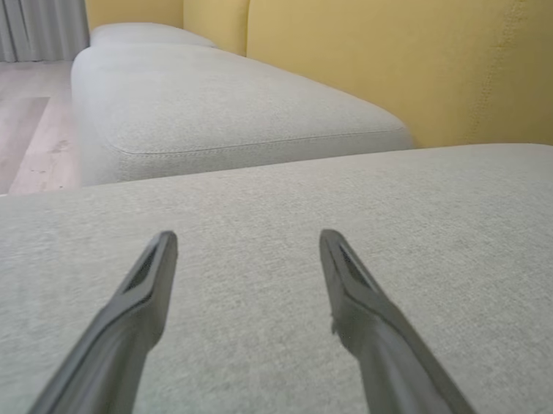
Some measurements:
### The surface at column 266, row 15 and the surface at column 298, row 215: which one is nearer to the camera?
the surface at column 298, row 215

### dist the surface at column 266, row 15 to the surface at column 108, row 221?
128.4 cm

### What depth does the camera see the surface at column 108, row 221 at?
22.2 cm

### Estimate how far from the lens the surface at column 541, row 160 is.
43.3 cm

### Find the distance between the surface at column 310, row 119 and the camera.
59.1 cm

